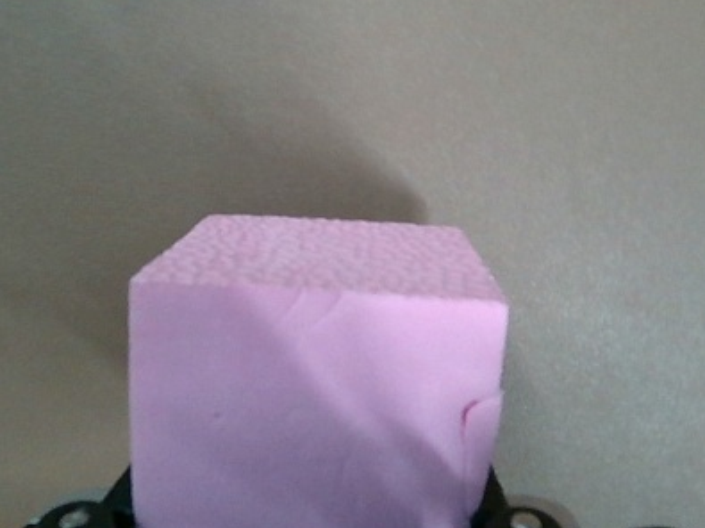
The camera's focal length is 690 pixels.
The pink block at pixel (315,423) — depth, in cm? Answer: 11.6
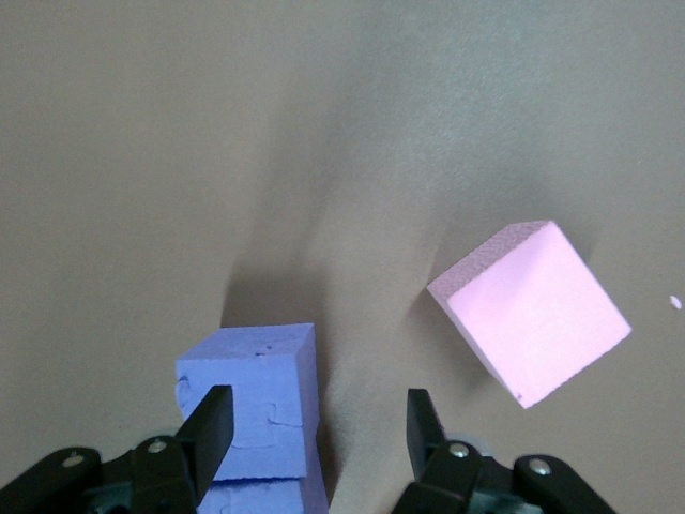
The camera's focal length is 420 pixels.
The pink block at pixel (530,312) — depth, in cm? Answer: 18.6
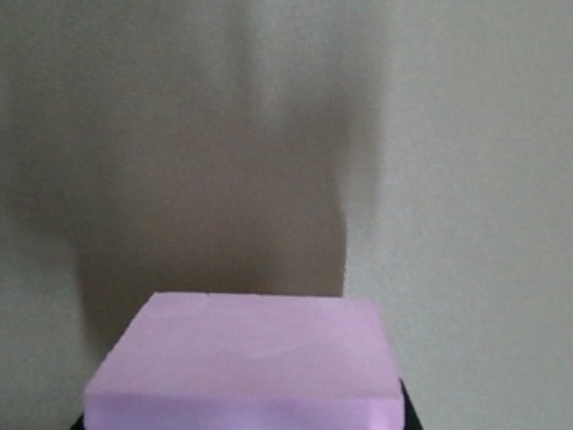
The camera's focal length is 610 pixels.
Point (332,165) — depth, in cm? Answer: 18.2
